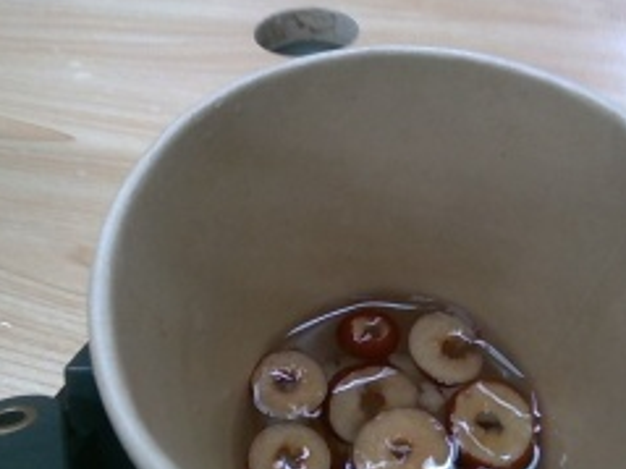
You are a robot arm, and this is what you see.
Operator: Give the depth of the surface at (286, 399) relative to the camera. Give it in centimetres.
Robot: ~11.8 cm
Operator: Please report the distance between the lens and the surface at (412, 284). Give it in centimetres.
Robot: ~14.6 cm
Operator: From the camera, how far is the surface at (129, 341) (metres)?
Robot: ~0.073 m
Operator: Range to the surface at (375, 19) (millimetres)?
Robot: ~284 mm
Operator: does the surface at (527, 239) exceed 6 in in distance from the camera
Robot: no
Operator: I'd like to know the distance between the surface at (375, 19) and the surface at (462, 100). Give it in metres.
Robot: ~0.203 m
